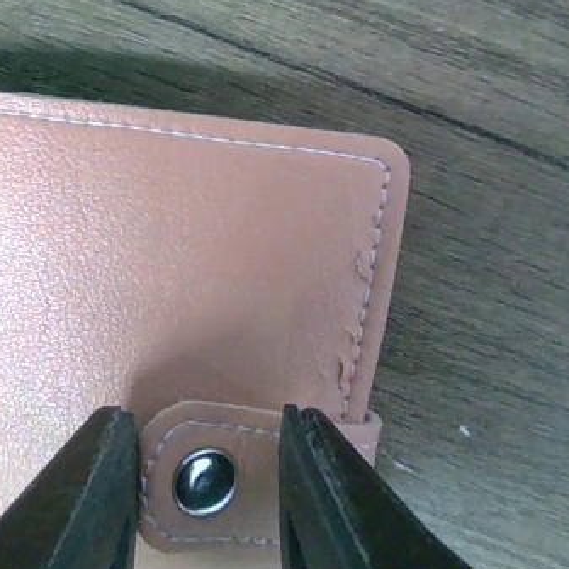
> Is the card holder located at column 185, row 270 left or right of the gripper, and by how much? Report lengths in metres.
left 0.004 metres
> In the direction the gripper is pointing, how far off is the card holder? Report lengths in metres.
0.012 metres
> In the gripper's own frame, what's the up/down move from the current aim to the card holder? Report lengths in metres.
up 0.023 metres
